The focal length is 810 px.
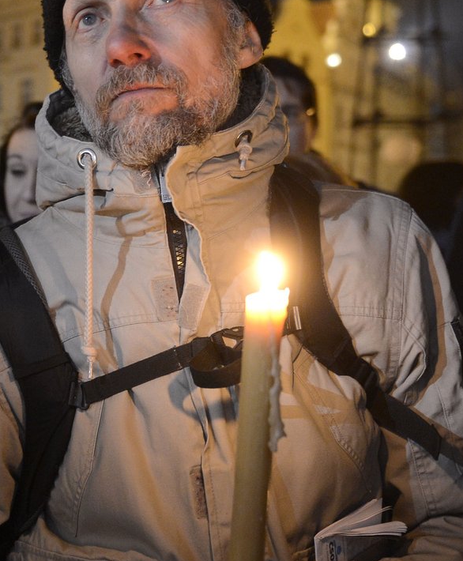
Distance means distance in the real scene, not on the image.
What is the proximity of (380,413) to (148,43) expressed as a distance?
0.91 metres

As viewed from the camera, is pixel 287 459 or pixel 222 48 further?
pixel 222 48

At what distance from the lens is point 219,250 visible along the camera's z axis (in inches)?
65.6

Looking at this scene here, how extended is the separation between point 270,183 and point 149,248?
375mm

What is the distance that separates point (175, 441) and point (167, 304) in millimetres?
267

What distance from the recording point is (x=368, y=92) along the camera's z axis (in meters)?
36.8

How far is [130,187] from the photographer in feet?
5.35

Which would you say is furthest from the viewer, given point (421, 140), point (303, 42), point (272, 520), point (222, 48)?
point (303, 42)

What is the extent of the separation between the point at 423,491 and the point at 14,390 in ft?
2.79

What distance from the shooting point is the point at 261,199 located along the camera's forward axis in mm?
1785

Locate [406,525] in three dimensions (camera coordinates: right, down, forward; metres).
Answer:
(0.36, 0.50, 1.68)

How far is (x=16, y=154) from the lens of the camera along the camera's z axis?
3796mm

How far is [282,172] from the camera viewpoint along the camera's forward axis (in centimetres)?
192

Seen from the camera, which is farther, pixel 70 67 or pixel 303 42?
pixel 303 42

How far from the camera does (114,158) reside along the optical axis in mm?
1646

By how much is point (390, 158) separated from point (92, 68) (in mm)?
11358

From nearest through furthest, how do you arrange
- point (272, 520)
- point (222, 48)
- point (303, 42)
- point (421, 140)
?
point (272, 520), point (222, 48), point (421, 140), point (303, 42)

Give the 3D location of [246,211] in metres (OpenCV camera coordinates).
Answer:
(0.03, -0.15, 1.74)

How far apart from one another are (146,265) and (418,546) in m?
0.76

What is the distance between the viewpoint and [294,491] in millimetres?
1550

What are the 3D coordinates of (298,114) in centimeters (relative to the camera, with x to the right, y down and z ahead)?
(31, -78, 382)

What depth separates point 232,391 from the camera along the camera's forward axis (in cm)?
157
